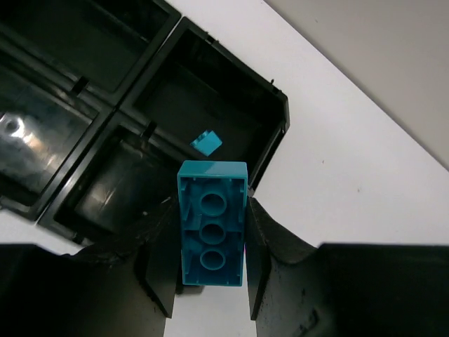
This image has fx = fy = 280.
1. how far left or right do the fingers have to go to be in line with the black tray located at <270, 151>
[inches]
right by 2.5 in
2. Would the gripper still be short of the black tray located at <270, 151> after advancing 10 in in the direction it points?
no
3. Are the gripper fingertips closer than 1 in to the teal-blue brick located at <212, 210>?
yes
